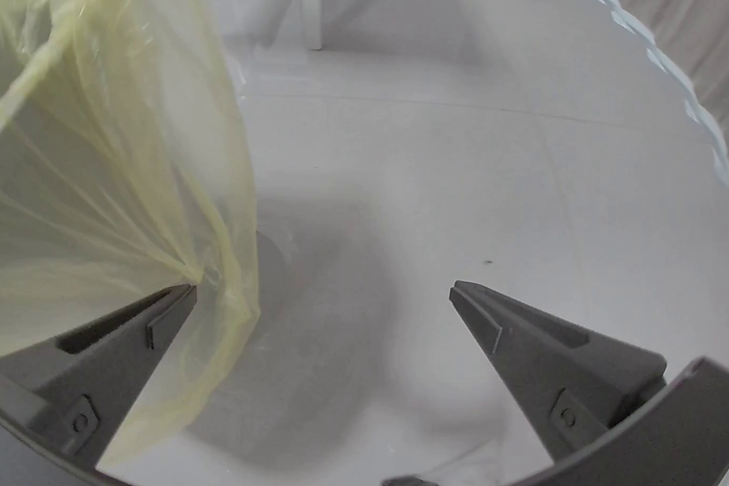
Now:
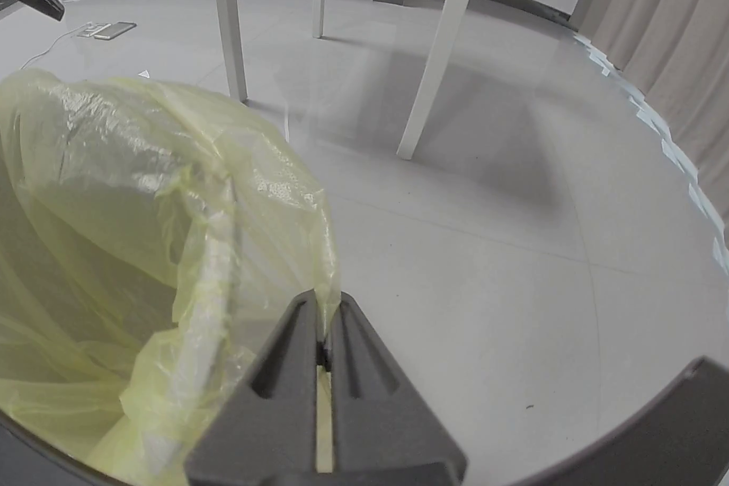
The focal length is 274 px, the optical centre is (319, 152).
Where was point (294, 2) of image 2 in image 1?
out of view
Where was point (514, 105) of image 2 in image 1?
out of view
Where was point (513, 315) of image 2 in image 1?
[449, 168]
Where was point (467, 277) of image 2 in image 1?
[390, 138]
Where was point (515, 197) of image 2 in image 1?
[438, 62]
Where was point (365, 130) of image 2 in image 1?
[275, 34]
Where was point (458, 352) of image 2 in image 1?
[390, 212]
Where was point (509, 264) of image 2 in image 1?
[438, 121]
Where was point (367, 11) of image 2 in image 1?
out of view
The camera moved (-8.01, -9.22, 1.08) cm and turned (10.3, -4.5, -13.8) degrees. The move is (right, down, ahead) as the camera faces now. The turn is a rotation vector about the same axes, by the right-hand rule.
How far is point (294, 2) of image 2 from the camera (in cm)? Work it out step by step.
Same point in image 1: out of view, so can't triangulate
Estimated depth ~ 101.3 cm
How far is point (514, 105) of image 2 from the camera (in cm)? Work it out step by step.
Same point in image 1: out of view, so can't triangulate
Estimated depth ~ 58.0 cm
